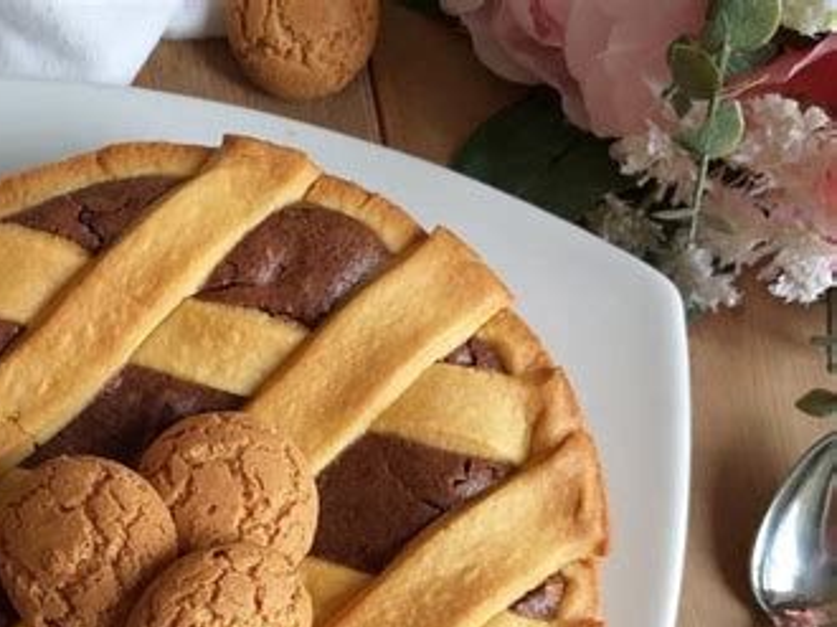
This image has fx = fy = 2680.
distance from camera to the spot at (x=490, y=59), in centimetres? Tell me briefly.
I'd estimate 73.8 cm.
Camera distance of the spot at (x=752, y=437), in centimetres? Tell me briefly.
It's about 73.0 cm away.
Tell me the distance from the viewpoint to the green leaf at (x=541, y=158). (in centimetres) Tell me briefly.
Somewhere near 73.8 cm.
